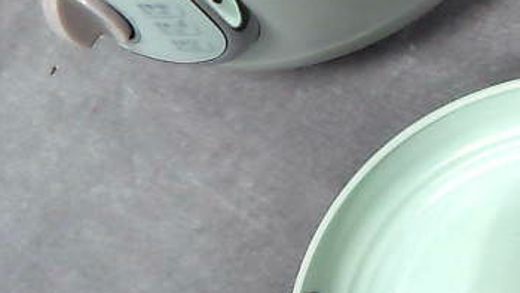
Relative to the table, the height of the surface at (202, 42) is 7 centimetres.
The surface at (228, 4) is 8 centimetres above the table.
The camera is 26 centimetres above the table.
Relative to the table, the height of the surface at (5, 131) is 0 centimetres.
